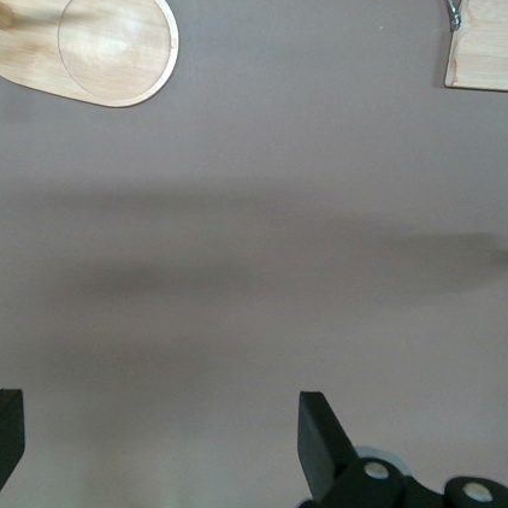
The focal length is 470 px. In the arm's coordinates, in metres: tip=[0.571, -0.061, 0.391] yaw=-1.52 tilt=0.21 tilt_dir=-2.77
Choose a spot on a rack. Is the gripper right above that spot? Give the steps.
Rack: at (75, 39)
Spot straight below the gripper: (160, 182)
Error right in the image ~ -0.084 m
Error up in the image ~ 0.157 m
Image right, in the arm's axes = (cos(yaw), sin(yaw)) = (cos(-1.52), sin(-1.52)) = (0.051, -0.999)
Image up, in the arm's axes = (-sin(yaw), cos(yaw)) = (0.999, 0.051)
Move = error right * image right + error up * image up = -0.084 * (0.051, -0.999) + 0.157 * (0.999, 0.051) = (0.153, 0.092) m
Goal = tip + move = (0.571, -0.061) + (0.153, 0.092) = (0.724, 0.031) m
Length of the move = sqrt(0.153**2 + 0.092**2) = 0.179 m
Lined up (within 0.02 m)? 0.179 >= 0.02, so no
